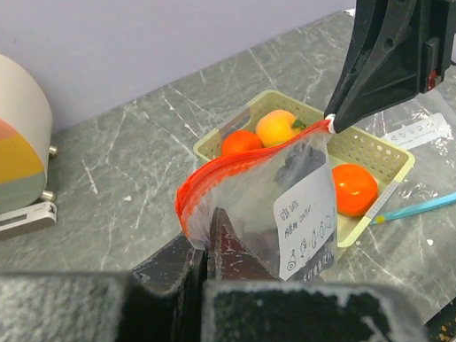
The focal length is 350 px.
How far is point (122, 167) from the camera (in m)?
0.68
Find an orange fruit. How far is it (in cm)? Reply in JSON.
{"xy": [241, 142], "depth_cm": 59.7}
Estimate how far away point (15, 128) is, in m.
0.50
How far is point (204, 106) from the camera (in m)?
0.78
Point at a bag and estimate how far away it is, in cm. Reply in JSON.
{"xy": [274, 191], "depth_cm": 20.8}
